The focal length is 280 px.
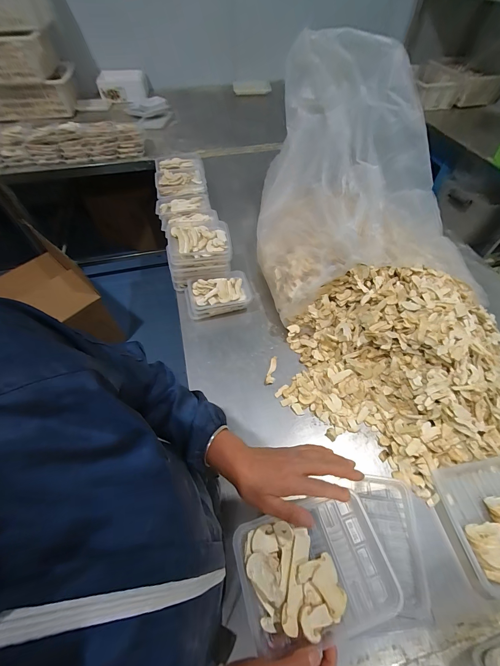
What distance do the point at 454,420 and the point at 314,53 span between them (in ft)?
3.49

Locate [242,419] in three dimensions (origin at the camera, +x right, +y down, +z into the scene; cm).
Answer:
(-2.0, 21.6, 70.8)

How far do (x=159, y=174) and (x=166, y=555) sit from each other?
1.18m

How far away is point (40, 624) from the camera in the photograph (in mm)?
155

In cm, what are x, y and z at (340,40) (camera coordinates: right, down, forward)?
(25.4, -81.9, 79.3)

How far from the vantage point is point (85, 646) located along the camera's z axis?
6.49 inches

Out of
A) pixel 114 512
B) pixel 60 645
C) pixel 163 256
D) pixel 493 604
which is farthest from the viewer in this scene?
pixel 163 256

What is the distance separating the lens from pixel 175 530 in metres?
0.23

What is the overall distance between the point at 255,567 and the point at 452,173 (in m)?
2.55

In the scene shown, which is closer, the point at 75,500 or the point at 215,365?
the point at 75,500

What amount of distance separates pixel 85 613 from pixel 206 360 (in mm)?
622

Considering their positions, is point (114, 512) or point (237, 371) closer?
point (114, 512)

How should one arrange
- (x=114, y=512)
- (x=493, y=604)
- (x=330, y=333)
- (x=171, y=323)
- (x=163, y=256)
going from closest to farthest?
(x=114, y=512)
(x=493, y=604)
(x=330, y=333)
(x=171, y=323)
(x=163, y=256)

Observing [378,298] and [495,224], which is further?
[495,224]

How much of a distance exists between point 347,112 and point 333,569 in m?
1.12

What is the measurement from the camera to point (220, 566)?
0.28 meters

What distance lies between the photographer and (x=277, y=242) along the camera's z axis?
0.88 metres

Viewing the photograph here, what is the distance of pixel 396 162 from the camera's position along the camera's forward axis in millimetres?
941

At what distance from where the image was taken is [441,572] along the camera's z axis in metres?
0.53

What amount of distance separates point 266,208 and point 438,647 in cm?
112.7

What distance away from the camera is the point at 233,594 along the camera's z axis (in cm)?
49.9

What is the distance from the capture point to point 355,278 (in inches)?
28.99

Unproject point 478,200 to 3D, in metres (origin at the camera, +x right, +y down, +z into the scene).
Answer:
(1.534, -0.894, 1.902)
